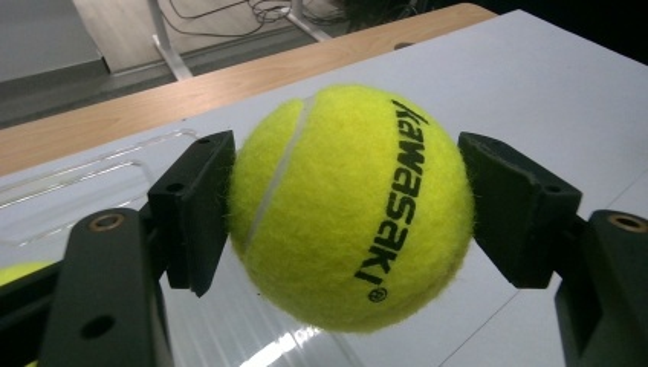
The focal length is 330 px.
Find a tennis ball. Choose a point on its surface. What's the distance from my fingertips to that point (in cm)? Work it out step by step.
Where the fingertips would meet: at (338, 169), depth ≈ 10.8 cm
Tennis ball: at (352, 194), depth ≈ 7.5 cm
Ahead = object depth − fingertip depth = 7.5 − 10.8 = -3.3 cm
Right of the fingertips ≈ 0.2 cm
Down from the fingertips ≈ 0.7 cm
Total distance = √(ahead² + right² + down²) = √((-3.3)² + 0.2² + 0.7²) = 3.4 cm
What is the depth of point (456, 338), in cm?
20.8
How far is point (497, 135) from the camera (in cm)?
34.7
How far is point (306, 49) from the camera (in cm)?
48.0
